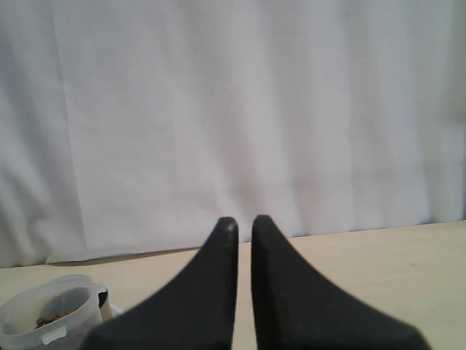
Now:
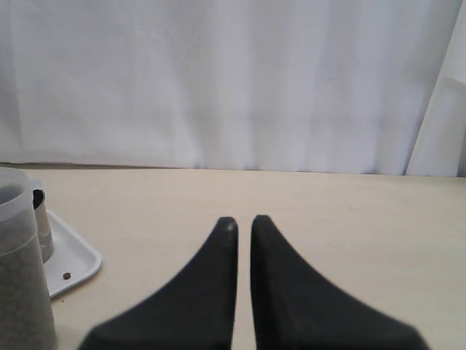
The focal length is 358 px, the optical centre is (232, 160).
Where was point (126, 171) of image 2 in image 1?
[180, 254]
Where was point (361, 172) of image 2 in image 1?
[417, 223]
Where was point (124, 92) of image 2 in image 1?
[170, 180]
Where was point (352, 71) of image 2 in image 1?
[383, 125]
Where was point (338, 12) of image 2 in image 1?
[357, 75]
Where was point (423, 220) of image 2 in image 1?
out of view
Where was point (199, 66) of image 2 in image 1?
[234, 146]
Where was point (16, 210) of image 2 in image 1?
[85, 316]
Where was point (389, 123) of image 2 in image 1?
[435, 169]
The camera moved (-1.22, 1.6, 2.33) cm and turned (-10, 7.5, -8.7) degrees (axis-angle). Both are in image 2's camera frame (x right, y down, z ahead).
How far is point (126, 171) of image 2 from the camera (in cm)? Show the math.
Match in image 1: (180, 254)
Lens distortion: small
Corrected for the turn = (180, 254) rotated by (10, -7.5, 8.7) degrees = (124, 179)
Shift in y = 179 − 171 = 8 px, too small to triangulate
Depth ≈ 68.8 cm
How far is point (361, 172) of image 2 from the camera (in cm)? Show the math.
Match in image 1: (417, 223)
Lens distortion: small
Corrected for the turn = (417, 223) rotated by (10, -7.5, 8.7) degrees = (352, 180)
Shift in x = 352 − 361 = -9 px, too small to triangulate
Depth ≈ 73.3 cm
